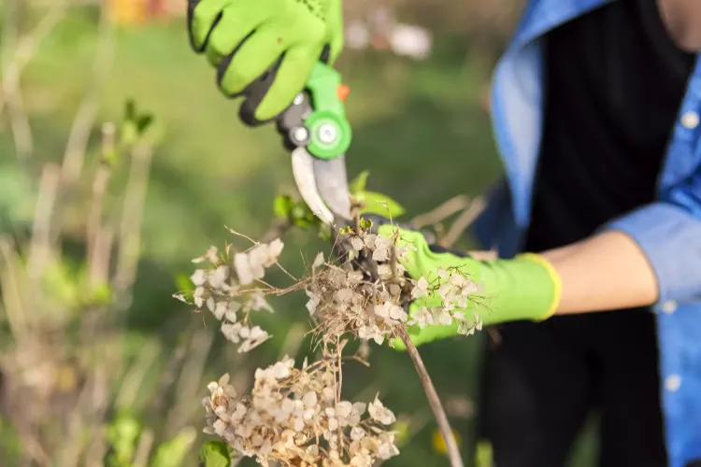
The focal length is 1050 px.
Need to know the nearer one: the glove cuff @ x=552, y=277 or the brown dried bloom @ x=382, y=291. The brown dried bloom
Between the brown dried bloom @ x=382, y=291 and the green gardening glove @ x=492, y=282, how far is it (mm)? Approx. 171mm
